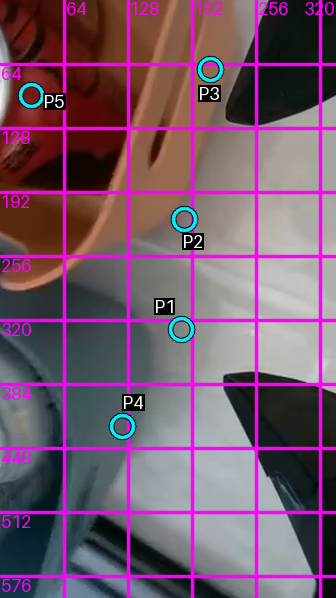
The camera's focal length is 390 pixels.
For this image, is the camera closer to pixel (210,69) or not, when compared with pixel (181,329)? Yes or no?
Yes

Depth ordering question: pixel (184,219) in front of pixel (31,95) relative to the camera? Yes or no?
No

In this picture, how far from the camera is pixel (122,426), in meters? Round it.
Around 0.23 m

